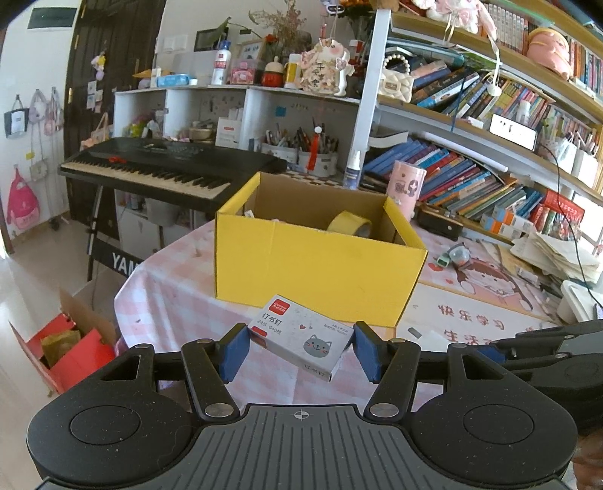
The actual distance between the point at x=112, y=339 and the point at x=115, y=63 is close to 169 centimeters.
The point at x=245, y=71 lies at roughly 83 centimeters from the camera.
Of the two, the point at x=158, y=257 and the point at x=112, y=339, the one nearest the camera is the point at x=158, y=257.
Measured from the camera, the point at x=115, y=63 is 117 centimeters away.
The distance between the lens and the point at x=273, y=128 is 108 centimeters.
